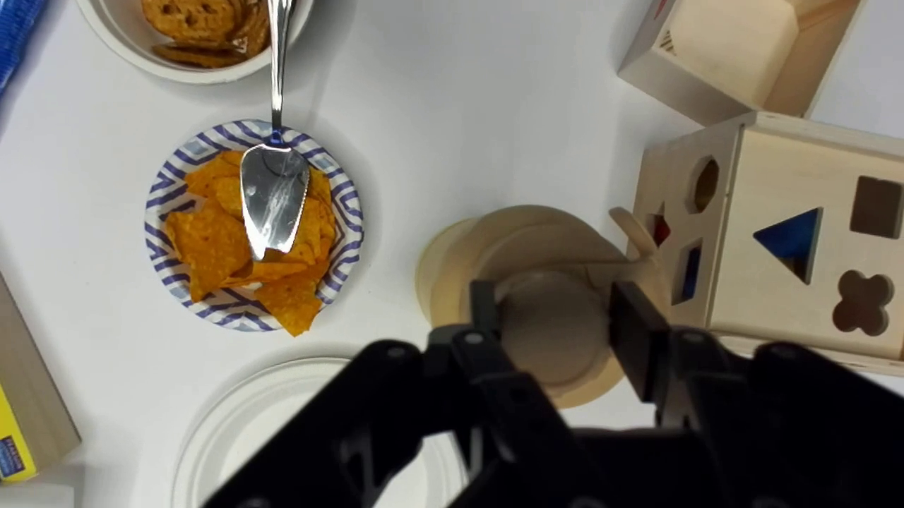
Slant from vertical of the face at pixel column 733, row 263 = 87 deg
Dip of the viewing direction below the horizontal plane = 84 deg
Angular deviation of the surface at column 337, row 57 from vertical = 90 deg
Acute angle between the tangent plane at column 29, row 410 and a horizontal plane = 81 deg
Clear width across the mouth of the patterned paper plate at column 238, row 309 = 13.7 cm
